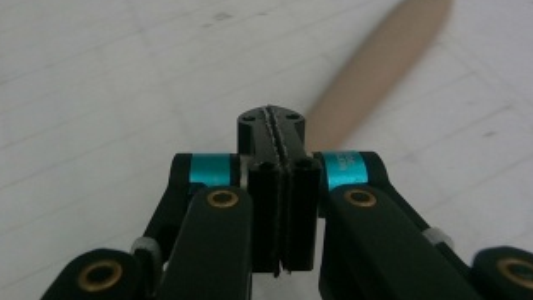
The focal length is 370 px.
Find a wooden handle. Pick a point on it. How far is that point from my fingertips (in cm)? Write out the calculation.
Where the fingertips would meet: pixel (258, 147), depth ~ 11.2 cm
Wooden handle: pixel (387, 55), depth ~ 15.4 cm
Ahead = object depth - fingertip depth = 15.4 - 11.2 = 4.2 cm
Right of the fingertips ~ 5.7 cm
Down from the fingertips ~ -3.6 cm
Total distance = sqrt(ahead**2 + right**2 + down**2) = sqrt(4.2**2 + 5.7**2 + (-3.6)**2) = 7.9 cm
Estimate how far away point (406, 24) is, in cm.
16.2
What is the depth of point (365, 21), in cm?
17.6
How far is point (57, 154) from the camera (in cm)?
15.2
